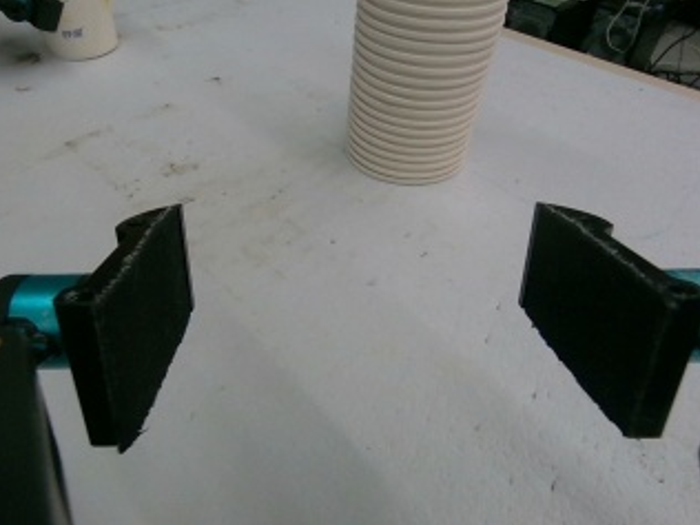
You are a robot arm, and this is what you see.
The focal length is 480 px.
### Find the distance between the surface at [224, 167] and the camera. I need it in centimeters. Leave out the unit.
27.5

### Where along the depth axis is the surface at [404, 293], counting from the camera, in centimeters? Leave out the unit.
21.7

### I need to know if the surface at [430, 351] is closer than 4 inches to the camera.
nope

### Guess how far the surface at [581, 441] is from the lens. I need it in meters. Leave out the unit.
0.174

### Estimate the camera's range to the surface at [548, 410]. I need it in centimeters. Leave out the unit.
18.2

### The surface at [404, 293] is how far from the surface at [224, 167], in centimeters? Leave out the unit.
13.2

